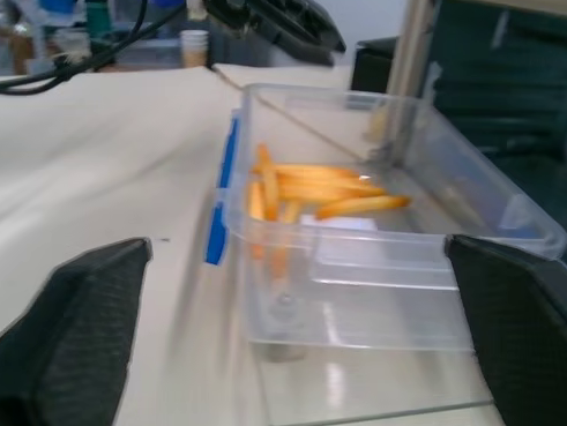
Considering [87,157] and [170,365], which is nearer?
[170,365]

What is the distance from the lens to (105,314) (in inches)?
2.94

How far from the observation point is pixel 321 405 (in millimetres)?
209

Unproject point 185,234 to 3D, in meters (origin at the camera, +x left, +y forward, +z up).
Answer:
(0.071, 0.329, -0.016)

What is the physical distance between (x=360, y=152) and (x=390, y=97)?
0.051 m

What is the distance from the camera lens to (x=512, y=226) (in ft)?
0.770

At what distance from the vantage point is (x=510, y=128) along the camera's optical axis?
0.413 m

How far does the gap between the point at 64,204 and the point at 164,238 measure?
0.099 m

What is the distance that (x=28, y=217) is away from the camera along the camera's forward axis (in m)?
0.338

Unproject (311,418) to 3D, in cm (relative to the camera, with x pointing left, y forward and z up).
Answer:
(-1.3, 20.3, -9.3)

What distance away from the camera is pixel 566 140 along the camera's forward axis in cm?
43.0

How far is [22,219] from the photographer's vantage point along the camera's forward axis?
13.22 inches

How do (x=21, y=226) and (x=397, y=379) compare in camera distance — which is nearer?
(x=397, y=379)

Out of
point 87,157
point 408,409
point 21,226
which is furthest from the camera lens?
point 87,157

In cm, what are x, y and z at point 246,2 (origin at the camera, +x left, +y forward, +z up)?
(2.6, 31.9, 14.6)

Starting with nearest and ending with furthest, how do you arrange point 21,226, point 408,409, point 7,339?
point 7,339
point 408,409
point 21,226

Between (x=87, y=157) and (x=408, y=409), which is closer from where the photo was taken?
(x=408, y=409)

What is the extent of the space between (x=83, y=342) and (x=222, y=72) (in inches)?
28.05

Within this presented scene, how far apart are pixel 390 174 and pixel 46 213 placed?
0.906ft

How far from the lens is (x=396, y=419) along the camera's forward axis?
205mm

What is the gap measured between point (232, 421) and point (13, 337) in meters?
0.158

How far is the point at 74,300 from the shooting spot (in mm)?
67

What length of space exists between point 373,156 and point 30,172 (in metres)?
0.302
